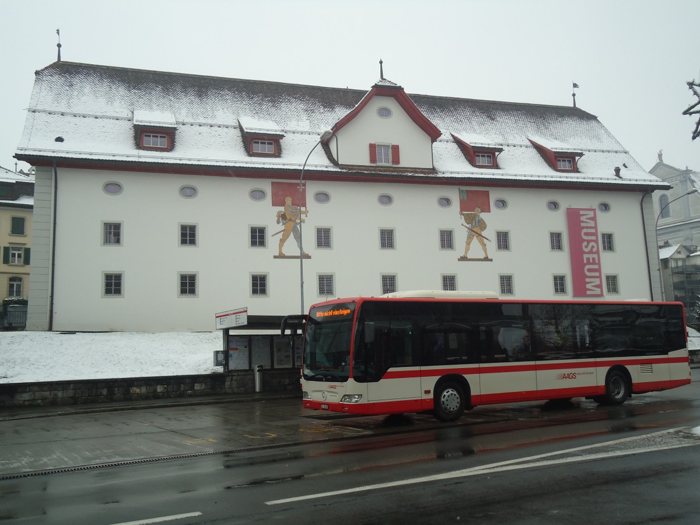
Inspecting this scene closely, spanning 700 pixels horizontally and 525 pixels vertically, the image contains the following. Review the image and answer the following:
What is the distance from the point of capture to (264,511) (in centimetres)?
666

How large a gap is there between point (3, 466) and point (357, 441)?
6.09m

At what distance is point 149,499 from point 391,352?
7.18 metres

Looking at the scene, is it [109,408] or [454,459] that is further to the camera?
[109,408]

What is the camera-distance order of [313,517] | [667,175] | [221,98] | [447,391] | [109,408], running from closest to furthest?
[313,517], [447,391], [109,408], [221,98], [667,175]

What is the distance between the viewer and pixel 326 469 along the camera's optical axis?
8984mm

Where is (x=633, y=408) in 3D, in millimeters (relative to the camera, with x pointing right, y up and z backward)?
(7301, -3759, -16219)

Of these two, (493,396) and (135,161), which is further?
(135,161)

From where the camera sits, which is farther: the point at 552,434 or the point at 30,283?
the point at 30,283

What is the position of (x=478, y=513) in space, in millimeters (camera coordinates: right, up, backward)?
(1289, -2529, -6348)

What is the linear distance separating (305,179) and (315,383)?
2246cm

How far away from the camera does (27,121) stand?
3272 cm

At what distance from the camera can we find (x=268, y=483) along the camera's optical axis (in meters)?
8.16

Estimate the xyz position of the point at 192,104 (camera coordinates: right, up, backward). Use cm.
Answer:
(-947, 954, -3797)

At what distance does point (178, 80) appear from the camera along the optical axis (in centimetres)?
3962

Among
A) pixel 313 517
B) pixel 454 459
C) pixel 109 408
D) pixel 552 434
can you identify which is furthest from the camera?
pixel 109 408

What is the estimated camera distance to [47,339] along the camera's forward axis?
2762 centimetres

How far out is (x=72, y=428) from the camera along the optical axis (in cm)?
1537

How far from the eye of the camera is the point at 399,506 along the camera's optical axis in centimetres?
672

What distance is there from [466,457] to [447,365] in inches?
199

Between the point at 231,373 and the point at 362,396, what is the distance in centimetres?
1121

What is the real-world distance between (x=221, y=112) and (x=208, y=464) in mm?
30955

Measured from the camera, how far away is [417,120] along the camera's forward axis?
3828 cm
